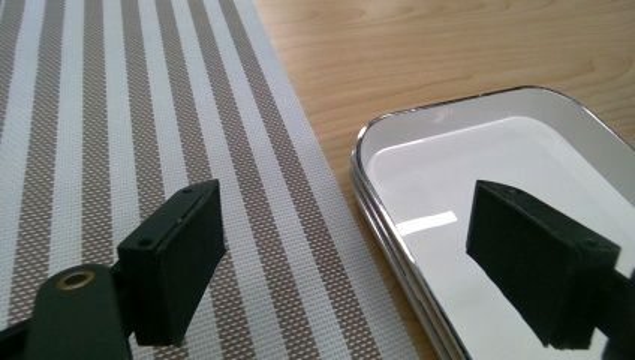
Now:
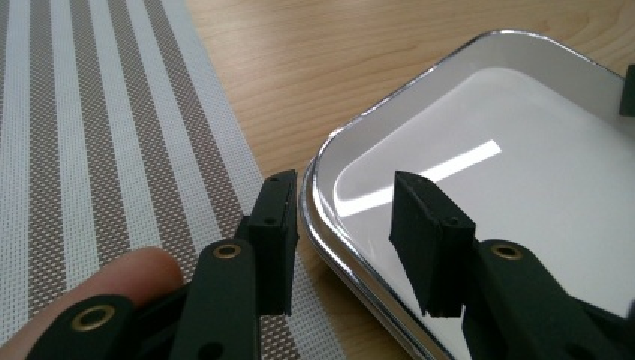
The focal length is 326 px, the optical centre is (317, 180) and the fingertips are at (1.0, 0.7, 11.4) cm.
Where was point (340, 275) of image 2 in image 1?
[404, 284]
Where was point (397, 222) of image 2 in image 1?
[482, 236]
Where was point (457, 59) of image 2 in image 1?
[502, 97]
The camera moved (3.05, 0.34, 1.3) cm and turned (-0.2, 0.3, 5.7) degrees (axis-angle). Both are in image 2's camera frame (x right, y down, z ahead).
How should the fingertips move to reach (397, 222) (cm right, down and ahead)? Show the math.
Match in image 1: (482, 236)
Lens distortion: small
Without the rotation = (482, 236) rotated by (0.2, -0.3, -5.7) degrees = (484, 218)
Shift in x = 484 − 397 = 87 px
Pixels from centre = 484 − 317 = 167 px
Depth = (focal length × move right − pixels from centre × move ahead) ÷ shift = (326 × 3.05 − 167 × 1.3) ÷ 87 = (994.3 − 217.1) ÷ 87 = 777.2 ÷ 87 = 8.9 cm
Right of the camera = (x − centre x) × depth ÷ focal length = (397 − 317) × 8.9 ÷ 326 = 2.2 cm
Down from the camera = (y − centre y) × depth ÷ focal length = (222 − 180) × 8.9 ÷ 326 = 1.1 cm
Offset = (right, down, depth) − fingertips = (2.2, 1.1, 8.9) − (1.0, 0.7, 11.4) = (1.2, 0.4, -2.5) cm
Between the fingers? yes
